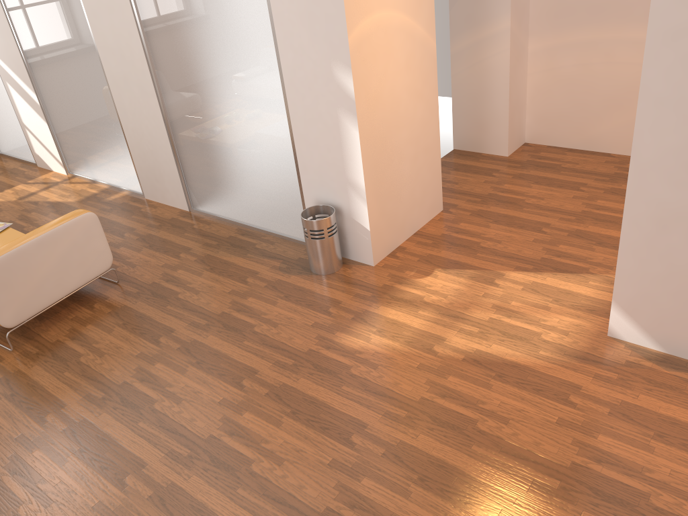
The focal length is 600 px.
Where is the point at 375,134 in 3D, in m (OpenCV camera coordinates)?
(0.21, -0.83, 4.00)

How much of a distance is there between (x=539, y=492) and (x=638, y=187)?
1.52 metres

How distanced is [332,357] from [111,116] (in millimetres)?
3620

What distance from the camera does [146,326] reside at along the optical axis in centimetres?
407

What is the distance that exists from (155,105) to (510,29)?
315cm

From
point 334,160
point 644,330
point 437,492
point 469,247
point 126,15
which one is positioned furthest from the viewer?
point 126,15

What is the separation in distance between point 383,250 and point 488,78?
2237 millimetres

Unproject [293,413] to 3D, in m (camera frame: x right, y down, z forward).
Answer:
(-0.27, 0.83, 3.19)

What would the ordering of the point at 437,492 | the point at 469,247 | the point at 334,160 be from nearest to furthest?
the point at 437,492
the point at 334,160
the point at 469,247

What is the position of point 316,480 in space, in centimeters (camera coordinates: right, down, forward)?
(-13, 105, 280)

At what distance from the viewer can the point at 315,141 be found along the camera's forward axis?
13.6ft

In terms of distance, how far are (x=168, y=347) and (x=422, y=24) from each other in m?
2.78

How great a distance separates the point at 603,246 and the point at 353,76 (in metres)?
2.14

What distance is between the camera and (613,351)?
10.8ft

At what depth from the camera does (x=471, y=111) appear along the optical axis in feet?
19.1

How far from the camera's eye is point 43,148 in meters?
6.97

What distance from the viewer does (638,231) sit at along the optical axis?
3.01 metres

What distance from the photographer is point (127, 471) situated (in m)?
2.98

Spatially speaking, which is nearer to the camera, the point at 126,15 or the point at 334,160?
the point at 334,160

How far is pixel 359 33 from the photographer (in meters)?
3.63

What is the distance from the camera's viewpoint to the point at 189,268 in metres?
4.68

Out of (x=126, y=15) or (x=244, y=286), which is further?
(x=126, y=15)

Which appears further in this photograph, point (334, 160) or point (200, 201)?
point (200, 201)
